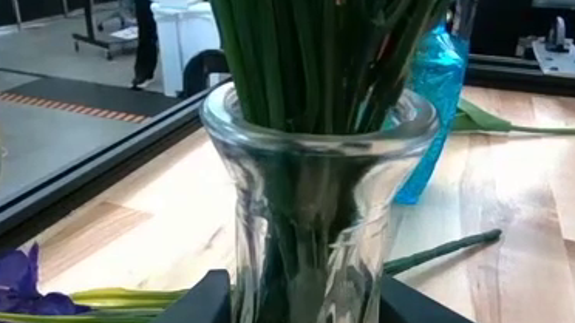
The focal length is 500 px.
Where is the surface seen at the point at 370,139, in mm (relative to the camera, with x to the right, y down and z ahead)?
(11, -3, 71)

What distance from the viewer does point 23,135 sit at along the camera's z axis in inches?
101.78

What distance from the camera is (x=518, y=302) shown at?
232mm

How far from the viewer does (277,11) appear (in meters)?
0.069

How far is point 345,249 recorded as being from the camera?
8.0 centimetres

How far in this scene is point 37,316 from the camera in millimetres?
149

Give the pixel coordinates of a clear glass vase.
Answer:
(294, 278)

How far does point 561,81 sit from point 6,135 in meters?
2.694

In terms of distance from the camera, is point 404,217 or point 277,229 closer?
point 277,229

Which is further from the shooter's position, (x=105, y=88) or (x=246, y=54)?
(x=105, y=88)

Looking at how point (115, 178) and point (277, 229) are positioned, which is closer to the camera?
point (277, 229)

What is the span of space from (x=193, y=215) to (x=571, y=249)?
0.209 meters

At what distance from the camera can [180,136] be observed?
39.9 centimetres

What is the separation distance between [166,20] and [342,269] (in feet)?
10.500

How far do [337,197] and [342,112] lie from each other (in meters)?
0.012

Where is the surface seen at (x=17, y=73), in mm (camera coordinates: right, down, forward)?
(-2020, -660, 3673)

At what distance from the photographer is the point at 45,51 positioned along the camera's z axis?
4301 mm

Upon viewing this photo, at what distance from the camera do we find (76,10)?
5.230 m
